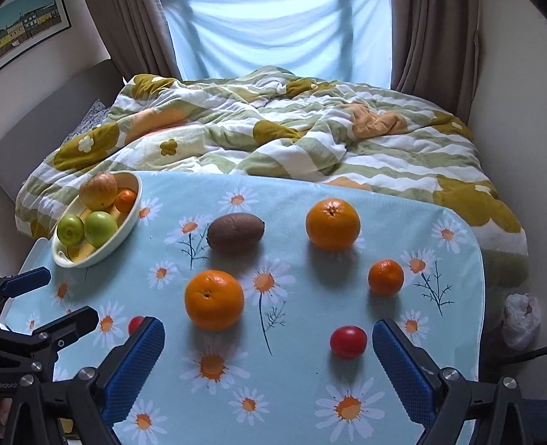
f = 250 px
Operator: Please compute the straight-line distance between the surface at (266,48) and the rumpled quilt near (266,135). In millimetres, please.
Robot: Around 929 mm.
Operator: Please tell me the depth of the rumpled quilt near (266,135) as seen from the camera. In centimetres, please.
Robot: It's about 72.4 cm away.
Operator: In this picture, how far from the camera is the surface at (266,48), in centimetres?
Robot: Roughly 122.8 cm.
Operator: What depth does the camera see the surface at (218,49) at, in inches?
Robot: The depth is 50.3 in.
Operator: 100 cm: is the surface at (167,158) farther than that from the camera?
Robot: No
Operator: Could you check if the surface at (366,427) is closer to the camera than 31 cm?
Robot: Yes
